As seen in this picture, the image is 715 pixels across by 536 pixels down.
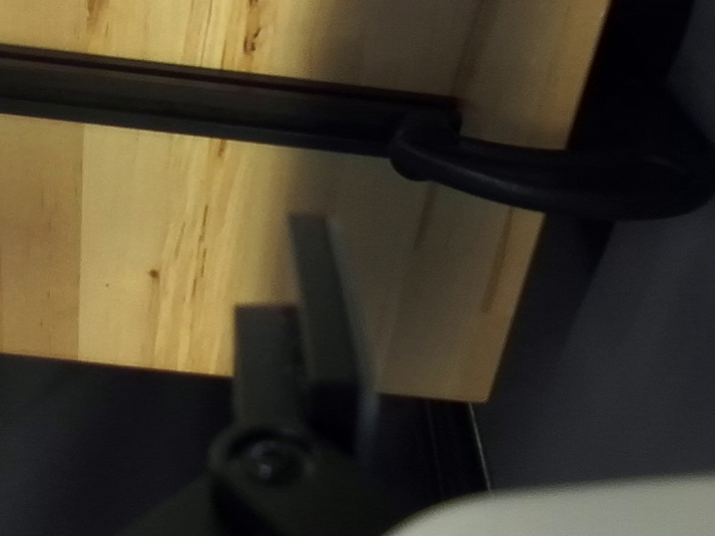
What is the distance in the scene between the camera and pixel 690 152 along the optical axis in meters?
0.428

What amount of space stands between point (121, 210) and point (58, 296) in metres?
0.056

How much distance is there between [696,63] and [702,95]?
0.059 feet

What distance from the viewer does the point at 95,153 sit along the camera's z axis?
0.419 metres

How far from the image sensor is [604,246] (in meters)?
0.590

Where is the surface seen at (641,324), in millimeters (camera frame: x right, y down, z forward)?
(137, 28, 545)

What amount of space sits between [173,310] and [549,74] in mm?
187

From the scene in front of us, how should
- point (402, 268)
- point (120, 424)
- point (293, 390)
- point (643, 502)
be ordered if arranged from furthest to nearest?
1. point (120, 424)
2. point (402, 268)
3. point (293, 390)
4. point (643, 502)

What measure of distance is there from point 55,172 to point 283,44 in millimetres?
108

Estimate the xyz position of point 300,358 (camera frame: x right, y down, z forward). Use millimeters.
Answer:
(-6, 10, 114)

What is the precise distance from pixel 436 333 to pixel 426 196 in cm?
7.2

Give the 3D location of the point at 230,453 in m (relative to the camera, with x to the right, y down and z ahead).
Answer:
(-0.013, 0.018, 0.103)

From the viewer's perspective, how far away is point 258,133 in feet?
1.316

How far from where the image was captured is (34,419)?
0.643 meters

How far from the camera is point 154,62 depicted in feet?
1.314

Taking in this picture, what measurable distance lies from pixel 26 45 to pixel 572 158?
0.209 metres

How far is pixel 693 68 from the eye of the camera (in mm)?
522

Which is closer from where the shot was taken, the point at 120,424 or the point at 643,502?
the point at 643,502

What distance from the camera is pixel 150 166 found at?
42.5 cm

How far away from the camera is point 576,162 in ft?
1.324

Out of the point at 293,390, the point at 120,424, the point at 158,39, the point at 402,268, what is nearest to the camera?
the point at 293,390

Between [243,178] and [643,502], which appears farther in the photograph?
[243,178]
